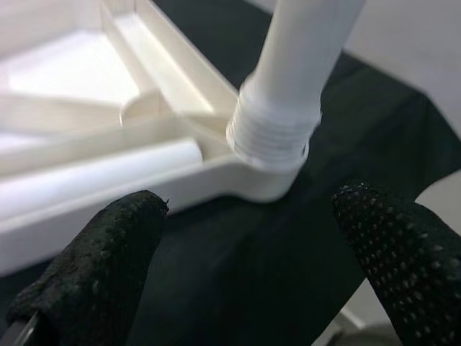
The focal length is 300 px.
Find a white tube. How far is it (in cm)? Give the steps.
Location: (276, 119)
Opposite edges: (258, 64), (322, 88)
Span in pixels = √((322 - 258)² + (88 - 64)²) = 68 px
Physical span ≈ 3.7 cm
Distance = focal length · physical span / span in pixels = 300 · 3.7 / 68 = 16.3 cm
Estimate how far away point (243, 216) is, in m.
0.184
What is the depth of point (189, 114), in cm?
19.9
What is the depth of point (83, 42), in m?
0.285
